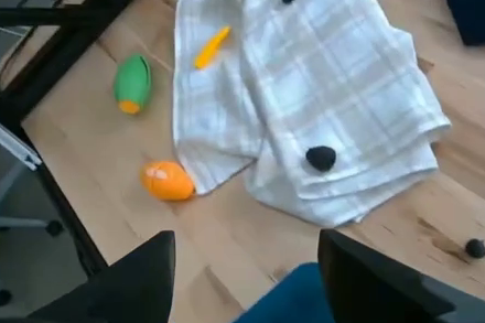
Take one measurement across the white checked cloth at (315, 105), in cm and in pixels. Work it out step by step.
Actual size ≈ 29.8 cm
Edges: (173, 105), (439, 105)
Size in the image = 439 − 173 = 266 px
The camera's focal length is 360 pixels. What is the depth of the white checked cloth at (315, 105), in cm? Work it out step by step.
Distance from the camera = focal length × actual size / size in the image = 360 × 29.8 / 266 = 40.3 cm
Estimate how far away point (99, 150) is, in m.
0.50
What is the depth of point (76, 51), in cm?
58.7
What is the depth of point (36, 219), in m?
1.62
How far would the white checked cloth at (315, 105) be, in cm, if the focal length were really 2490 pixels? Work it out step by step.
Distance from the camera = focal length × actual size / size in the image = 2490 × 29.8 / 266 = 279.0 cm
